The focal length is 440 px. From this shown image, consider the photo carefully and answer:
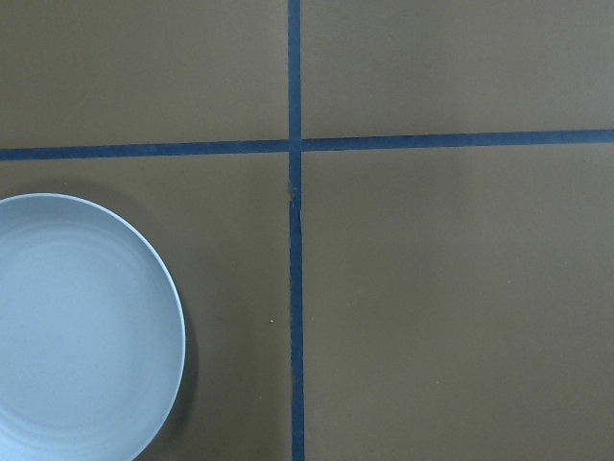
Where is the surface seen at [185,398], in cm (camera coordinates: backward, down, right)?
(-36.3, 13.8, -10.0)

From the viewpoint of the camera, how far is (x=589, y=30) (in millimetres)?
350

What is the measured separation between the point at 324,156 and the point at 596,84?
0.221 meters

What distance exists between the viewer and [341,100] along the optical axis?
0.360m

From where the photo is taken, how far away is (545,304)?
1.136 ft

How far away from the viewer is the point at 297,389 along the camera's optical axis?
1.169 feet

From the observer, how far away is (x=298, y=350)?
357 mm

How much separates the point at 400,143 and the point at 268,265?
0.476ft

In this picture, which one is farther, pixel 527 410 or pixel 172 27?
pixel 172 27

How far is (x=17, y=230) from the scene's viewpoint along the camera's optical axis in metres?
0.362

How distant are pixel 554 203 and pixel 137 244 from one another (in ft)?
1.079

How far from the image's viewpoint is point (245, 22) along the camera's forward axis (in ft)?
1.203

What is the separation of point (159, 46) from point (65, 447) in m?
0.338

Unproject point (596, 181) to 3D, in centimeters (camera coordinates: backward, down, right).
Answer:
(-34.6, -3.8, 22.5)

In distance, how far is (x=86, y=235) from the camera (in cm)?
36.4

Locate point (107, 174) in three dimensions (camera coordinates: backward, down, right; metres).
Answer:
(-0.371, -0.046, -0.168)

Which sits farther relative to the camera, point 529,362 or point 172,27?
point 172,27

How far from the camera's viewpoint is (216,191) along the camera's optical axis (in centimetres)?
36.5

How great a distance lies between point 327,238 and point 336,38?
16.3 cm

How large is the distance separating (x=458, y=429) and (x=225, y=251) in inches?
9.13
